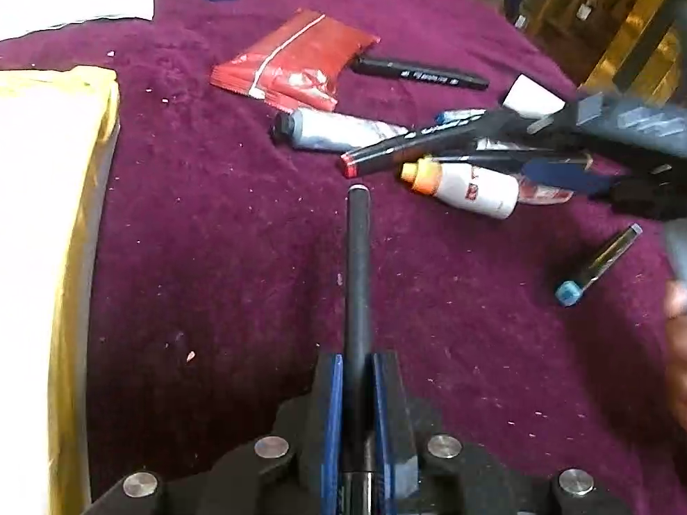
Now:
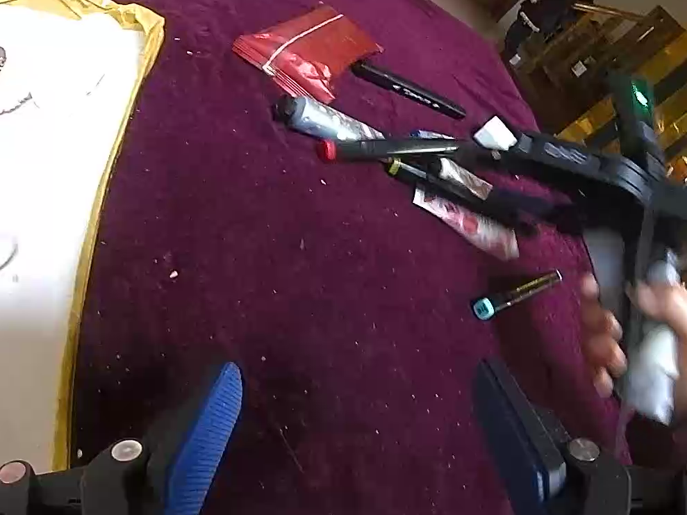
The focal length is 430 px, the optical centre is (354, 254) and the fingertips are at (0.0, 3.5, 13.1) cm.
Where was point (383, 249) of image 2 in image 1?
[436, 259]
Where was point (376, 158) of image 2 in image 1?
[404, 159]
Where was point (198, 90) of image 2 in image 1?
[181, 138]
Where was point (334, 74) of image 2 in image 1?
[330, 77]
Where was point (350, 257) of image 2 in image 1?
[400, 278]
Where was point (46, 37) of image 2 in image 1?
out of view
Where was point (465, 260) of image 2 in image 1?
[532, 242]
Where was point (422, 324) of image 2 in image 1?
[503, 335]
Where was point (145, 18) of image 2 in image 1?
[94, 77]
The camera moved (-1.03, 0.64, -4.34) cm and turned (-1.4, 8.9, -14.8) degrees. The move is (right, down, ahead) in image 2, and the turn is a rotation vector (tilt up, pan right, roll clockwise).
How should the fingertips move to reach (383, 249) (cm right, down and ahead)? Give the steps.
Same point in image 1: (436, 259)
Lens distortion: too large to triangulate
Estimated depth ≈ 27.7 cm
Right of the camera = (x - centre x) × depth / focal length = (383 - 354) × 27.7 / 430 = 1.9 cm
Down from the camera = (y - centre y) × depth / focal length = (249 - 254) × 27.7 / 430 = -0.3 cm
Offset = (right, down, depth) - fingertips = (1.9, -0.3, 27.7) - (0.0, 3.5, 13.1) = (1.9, -3.8, 14.6) cm
Between the fingers? no
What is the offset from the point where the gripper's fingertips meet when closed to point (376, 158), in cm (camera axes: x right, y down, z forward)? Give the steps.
Same point in image 1: (404, 159)
Lens distortion: small
Without the rotation = (404, 159) rotated by (1.4, -8.9, 14.8) degrees = (362, 156)
Parallax in x = 362 - 376 = -14 px
Pixels from centre = 362 - 354 = 8 px
Depth = (focal length × move right - pixels from centre × move ahead) / parallax = (430 × (-1.03) - 8 × (-4.34)) / (-14) = (-442.9 - (-34.72)) / (-14) = -408.18 / (-14) = 29.2 cm
Right of the camera = (x - centre x) × depth / focal length = (376 - 354) × 29.2 / 430 = 1.5 cm
Down from the camera = (y - centre y) × depth / focal length = (158 - 254) × 29.2 / 430 = -6.5 cm
Offset = (right, down, depth) - fingertips = (1.5, -6.5, 29.2) - (0.0, 3.5, 13.1) = (1.5, -10.0, 16.1) cm
Between the fingers? no
